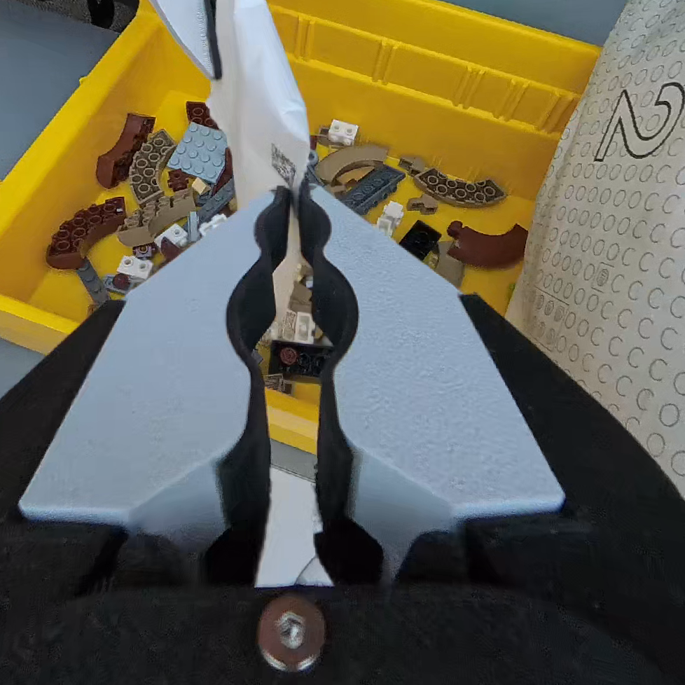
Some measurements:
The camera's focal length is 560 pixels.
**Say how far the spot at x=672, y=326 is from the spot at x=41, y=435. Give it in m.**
0.155 m.

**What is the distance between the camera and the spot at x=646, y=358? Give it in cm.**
16.8 cm.

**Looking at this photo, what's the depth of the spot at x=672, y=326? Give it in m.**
0.160 m.

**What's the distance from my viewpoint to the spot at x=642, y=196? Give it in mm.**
181 mm.

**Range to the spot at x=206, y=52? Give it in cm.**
17.2 cm.

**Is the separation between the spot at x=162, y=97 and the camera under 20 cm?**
No.

